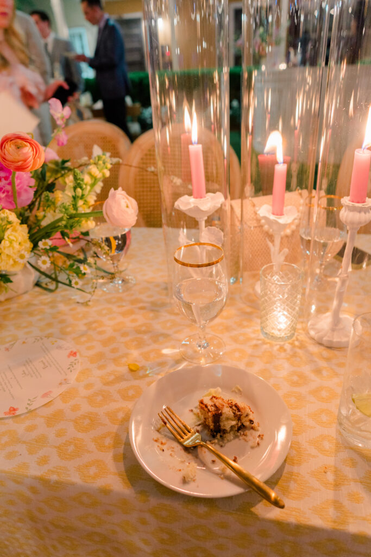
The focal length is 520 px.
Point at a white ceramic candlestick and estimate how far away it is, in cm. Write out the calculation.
Position in the image: (277, 233)
Edge pixels: (259, 297), (284, 206)
Size in pixels = √((284 − 259)² + (297 − 206)²) = 94 px
Actual size ≈ 14.8 cm
Distance = focal length × actual size ÷ size in pixels = 520 × 14.8 ÷ 94 = 81.9 cm
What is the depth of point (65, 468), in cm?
60.3
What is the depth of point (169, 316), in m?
0.858
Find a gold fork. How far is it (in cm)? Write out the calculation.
Position in the image: (197, 440)
Edge pixels: (159, 413), (284, 505)
Size in pixels = √((284 − 159)² + (505 − 413)²) = 155 px
Actual size ≈ 18.0 cm
Distance = focal length × actual size ÷ size in pixels = 520 × 18.0 ÷ 155 = 60.4 cm
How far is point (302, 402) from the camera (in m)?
0.665
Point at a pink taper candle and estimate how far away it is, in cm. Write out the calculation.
Position in the image: (196, 163)
Edge pixels: (194, 113), (200, 198)
Size in pixels = √((200 − 194)² + (198 − 113)²) = 85 px
Actual size ≈ 13.2 cm
Distance = focal length × actual size ÷ size in pixels = 520 × 13.2 ÷ 85 = 80.8 cm
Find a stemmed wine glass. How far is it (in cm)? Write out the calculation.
Position in the image: (201, 297)
Edge pixels: (199, 242), (203, 364)
Size in pixels = √((203 − 199)² + (364 − 242)²) = 122 px
Actual size ≈ 16.6 cm
Distance = focal length × actual size ÷ size in pixels = 520 × 16.6 ÷ 122 = 70.8 cm
